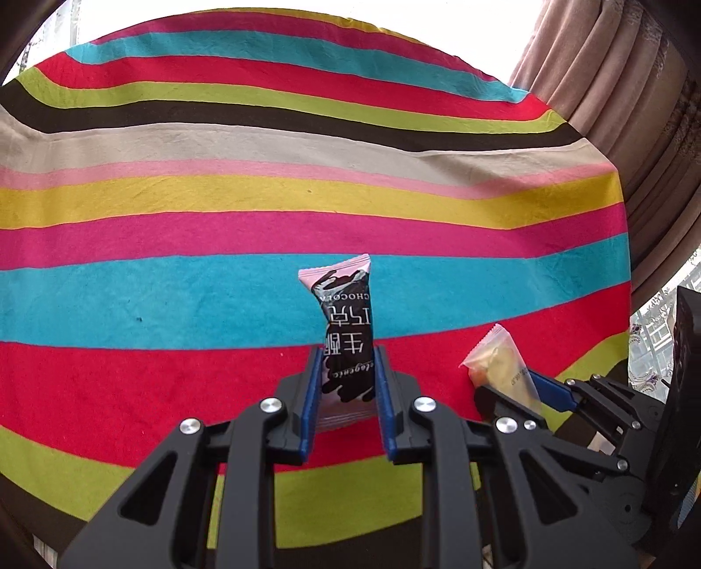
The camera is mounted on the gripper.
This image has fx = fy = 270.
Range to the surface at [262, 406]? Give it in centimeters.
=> 7.6 cm
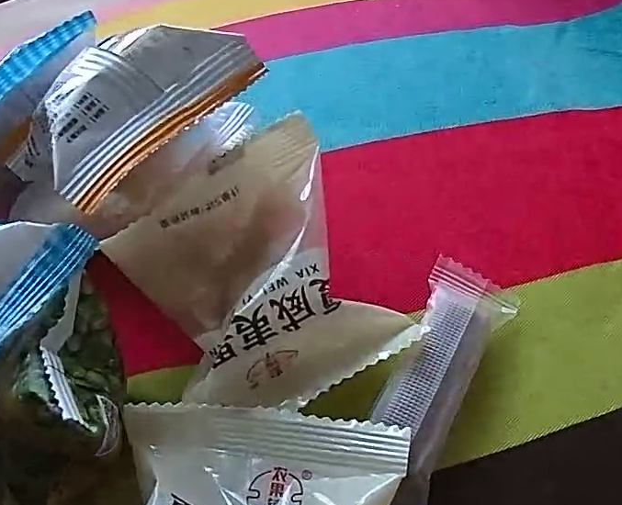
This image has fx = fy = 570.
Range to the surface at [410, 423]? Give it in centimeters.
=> 11.7 cm
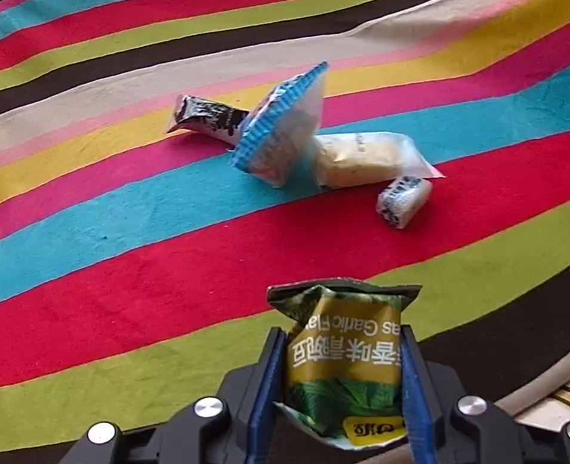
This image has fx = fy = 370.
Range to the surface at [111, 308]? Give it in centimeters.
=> 20.3 cm
